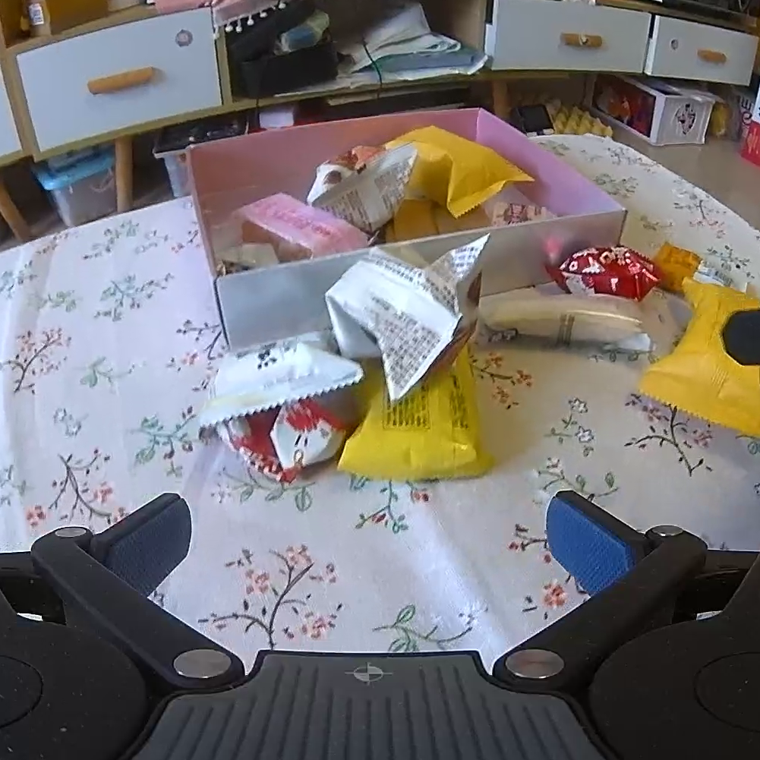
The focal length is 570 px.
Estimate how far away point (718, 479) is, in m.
0.228
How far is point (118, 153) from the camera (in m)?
0.977
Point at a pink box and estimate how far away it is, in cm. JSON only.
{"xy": [278, 301], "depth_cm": 28.2}
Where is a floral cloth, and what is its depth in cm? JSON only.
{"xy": [20, 394], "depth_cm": 27.8}
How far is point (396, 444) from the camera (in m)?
0.225
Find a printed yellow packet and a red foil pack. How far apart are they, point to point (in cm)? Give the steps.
Printed yellow packet: at (426, 435), depth ≈ 22.5 cm
Red foil pack: at (616, 271), depth ≈ 30.5 cm
Gap in the image plane ≈ 14.5 cm
Depth gap = 30.5 - 22.5 = 8.0 cm
Straight-line distance = √(gap in the image plane² + depth gap²) = √(14.5² + 8.0²) = 16.6 cm
